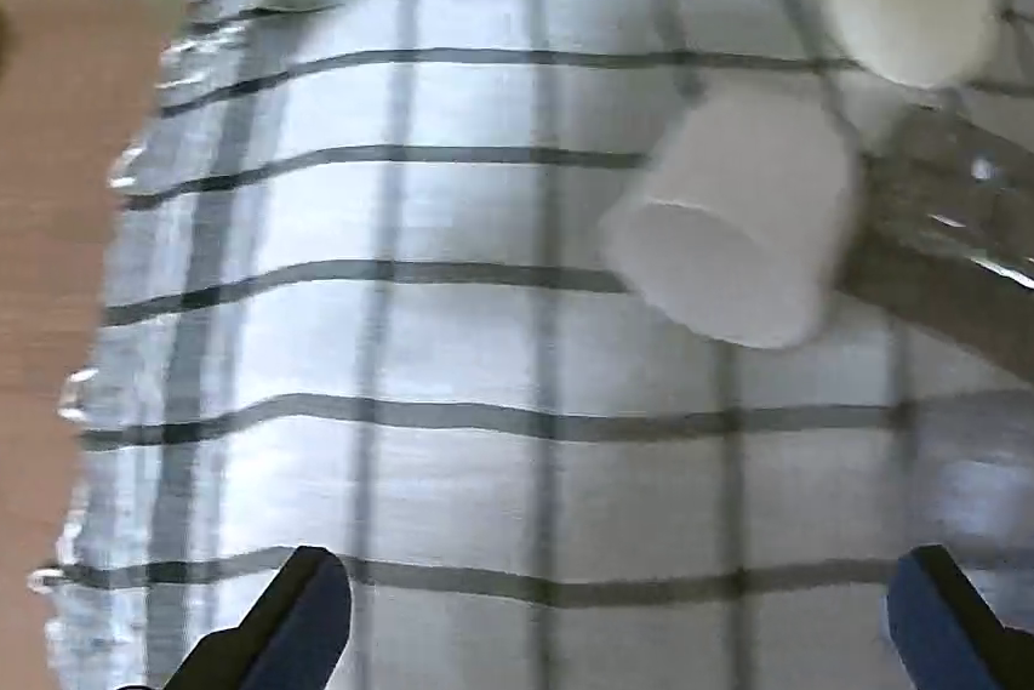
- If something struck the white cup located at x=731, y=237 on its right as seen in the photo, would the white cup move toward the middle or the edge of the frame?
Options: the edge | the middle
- the middle
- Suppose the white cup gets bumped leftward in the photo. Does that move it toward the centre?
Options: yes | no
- yes
